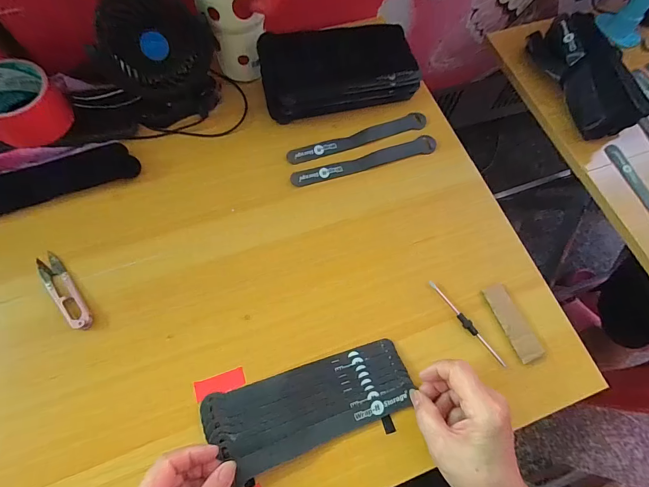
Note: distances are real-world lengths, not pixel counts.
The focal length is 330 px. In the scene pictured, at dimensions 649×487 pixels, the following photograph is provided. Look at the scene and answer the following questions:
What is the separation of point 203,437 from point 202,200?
25.5cm

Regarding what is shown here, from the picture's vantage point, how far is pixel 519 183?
1103 millimetres

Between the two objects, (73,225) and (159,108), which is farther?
(159,108)

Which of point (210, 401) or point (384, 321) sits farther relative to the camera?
point (384, 321)

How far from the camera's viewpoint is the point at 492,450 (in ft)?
0.81

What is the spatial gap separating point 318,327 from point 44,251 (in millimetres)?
317

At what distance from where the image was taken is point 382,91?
1.485ft

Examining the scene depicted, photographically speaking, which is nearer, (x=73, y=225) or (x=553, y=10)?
(x=73, y=225)

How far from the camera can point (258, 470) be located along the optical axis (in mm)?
298

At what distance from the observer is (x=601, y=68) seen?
0.47 meters

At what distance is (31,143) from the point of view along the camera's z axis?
1.336 feet

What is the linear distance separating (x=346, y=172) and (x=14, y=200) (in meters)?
0.39

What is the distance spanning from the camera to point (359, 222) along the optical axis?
0.40 m

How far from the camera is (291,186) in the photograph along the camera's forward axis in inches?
16.44

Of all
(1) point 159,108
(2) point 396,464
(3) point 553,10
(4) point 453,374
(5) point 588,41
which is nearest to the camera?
(4) point 453,374

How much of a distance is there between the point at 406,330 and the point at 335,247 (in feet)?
0.40

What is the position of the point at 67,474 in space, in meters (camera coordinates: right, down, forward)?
(-0.233, 0.210, 0.297)

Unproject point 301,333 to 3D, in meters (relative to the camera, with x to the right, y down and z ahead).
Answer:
(-0.025, 0.097, 0.353)

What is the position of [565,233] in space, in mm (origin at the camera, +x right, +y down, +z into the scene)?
(693, -27, 944)

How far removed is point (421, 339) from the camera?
0.35m

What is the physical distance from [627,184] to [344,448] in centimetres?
53.4

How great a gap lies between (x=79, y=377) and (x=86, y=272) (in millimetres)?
109

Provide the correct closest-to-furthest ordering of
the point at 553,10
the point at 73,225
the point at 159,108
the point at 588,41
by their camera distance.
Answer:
the point at 73,225 < the point at 159,108 < the point at 588,41 < the point at 553,10
